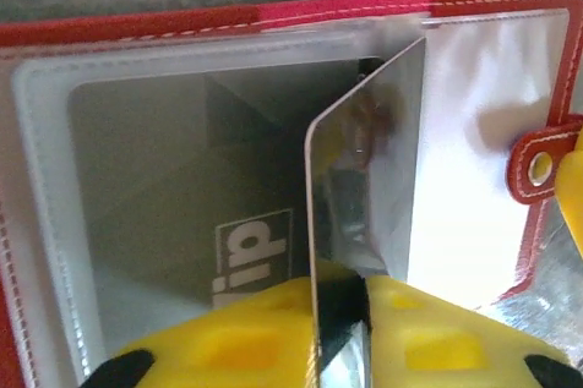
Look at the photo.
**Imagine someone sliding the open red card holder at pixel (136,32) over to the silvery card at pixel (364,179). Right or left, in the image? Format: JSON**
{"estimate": "right"}

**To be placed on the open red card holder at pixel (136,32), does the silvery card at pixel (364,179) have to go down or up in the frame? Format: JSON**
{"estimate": "up"}

